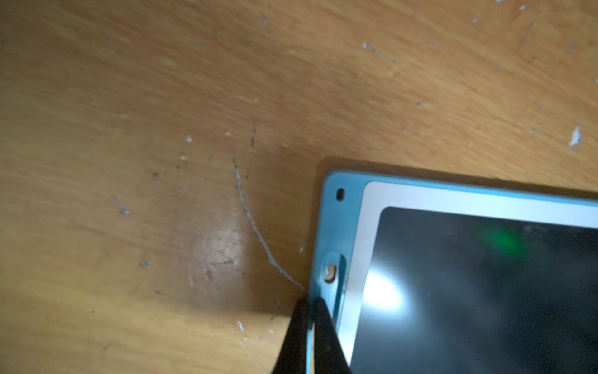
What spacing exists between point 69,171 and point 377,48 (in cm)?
12.1

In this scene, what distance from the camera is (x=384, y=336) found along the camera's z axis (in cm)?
10.0

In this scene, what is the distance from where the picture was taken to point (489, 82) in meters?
0.08

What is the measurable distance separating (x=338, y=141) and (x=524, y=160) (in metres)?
0.08

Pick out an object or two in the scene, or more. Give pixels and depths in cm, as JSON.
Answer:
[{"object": "screen", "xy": [485, 291], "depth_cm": 9.8}, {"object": "round button", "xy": [330, 274], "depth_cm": 9.2}]

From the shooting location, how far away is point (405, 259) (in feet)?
0.30

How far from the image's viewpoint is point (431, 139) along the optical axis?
8.4 centimetres

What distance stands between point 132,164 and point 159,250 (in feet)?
0.11

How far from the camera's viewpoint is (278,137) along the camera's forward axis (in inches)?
3.15

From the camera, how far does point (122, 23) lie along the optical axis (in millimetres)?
69

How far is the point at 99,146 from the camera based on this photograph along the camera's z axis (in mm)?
77

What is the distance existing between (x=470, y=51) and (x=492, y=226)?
0.07 m

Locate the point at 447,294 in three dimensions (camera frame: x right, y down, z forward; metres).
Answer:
(0.066, 0.046, 0.097)

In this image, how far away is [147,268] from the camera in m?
0.09

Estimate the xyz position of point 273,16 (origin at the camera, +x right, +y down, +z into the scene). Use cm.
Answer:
(-1.1, -5.5, 7.1)
